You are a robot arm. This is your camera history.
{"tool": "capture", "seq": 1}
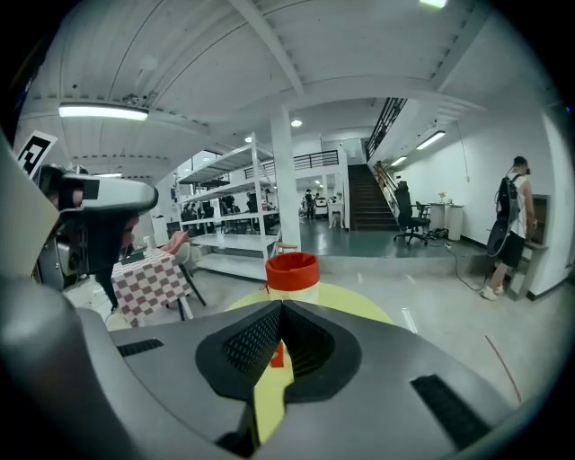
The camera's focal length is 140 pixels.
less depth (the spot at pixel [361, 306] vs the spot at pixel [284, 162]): spot at pixel [361, 306]
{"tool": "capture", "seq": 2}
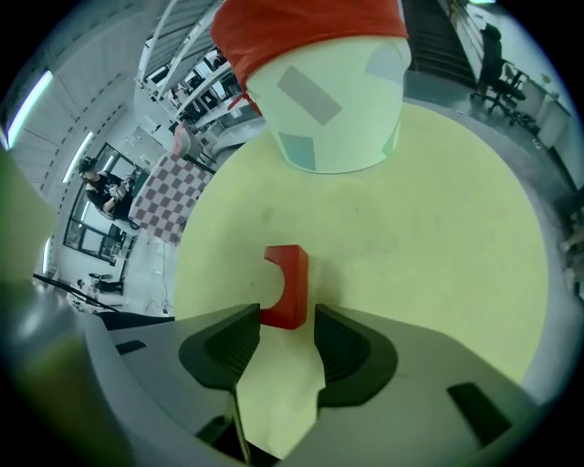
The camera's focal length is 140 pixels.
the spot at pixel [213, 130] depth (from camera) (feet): 6
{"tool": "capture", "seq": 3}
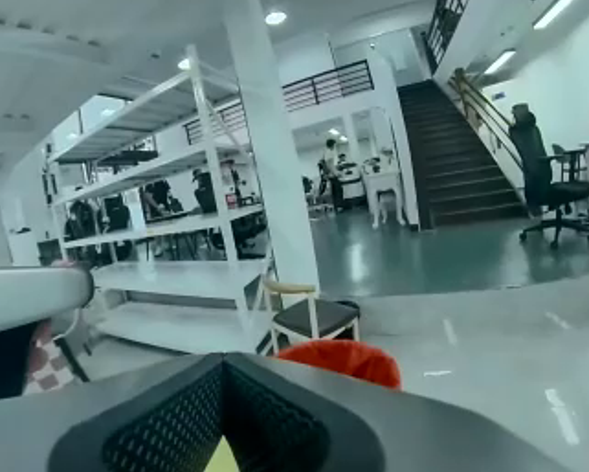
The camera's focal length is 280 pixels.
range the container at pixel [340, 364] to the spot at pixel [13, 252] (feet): 17
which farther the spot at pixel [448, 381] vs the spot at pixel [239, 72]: spot at pixel [239, 72]
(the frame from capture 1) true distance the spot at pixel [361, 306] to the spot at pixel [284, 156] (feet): 6
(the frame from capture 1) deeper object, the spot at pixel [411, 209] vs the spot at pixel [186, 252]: spot at pixel [411, 209]
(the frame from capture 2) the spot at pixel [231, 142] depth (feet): 6
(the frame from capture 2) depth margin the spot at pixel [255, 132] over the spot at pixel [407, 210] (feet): 5
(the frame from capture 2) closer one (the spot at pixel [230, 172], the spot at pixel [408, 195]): spot at pixel [408, 195]
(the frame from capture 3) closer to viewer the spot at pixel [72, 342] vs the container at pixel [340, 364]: container at pixel [340, 364]
